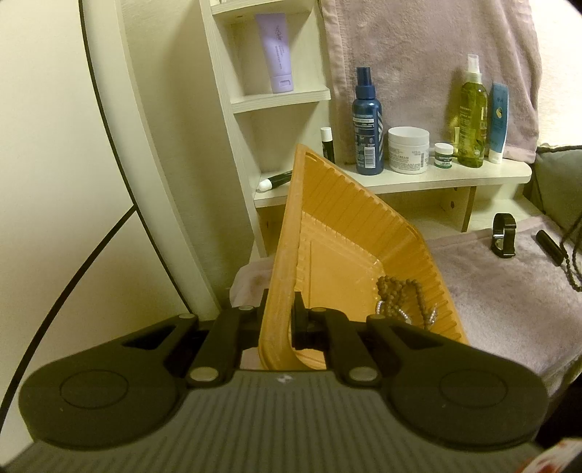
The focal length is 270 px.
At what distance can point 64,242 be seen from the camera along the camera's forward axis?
284 millimetres

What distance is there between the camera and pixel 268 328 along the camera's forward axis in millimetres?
94

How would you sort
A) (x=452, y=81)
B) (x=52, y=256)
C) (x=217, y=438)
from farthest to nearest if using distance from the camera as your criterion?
1. (x=452, y=81)
2. (x=52, y=256)
3. (x=217, y=438)

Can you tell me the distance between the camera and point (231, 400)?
52 mm

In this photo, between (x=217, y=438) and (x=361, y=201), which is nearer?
(x=217, y=438)

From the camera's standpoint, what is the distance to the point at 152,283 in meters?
0.472

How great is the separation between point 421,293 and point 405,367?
26.3 centimetres

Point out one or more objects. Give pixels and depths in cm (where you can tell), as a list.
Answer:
- lilac cloth [509, 290]: 27.6 cm
- strand [569, 261]

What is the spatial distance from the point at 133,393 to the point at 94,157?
0.423m

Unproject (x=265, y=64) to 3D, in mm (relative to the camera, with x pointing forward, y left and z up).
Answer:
(338, 29, 239)

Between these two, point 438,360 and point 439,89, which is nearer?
point 438,360

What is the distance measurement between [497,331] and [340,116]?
0.366 meters

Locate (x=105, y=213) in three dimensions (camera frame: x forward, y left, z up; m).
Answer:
(0.370, 0.287, 0.029)

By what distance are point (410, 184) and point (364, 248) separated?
11.4 cm

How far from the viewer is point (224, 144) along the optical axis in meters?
0.433

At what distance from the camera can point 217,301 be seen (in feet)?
1.961

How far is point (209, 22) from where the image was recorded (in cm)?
24.8

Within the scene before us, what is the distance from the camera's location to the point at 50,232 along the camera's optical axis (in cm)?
26.1
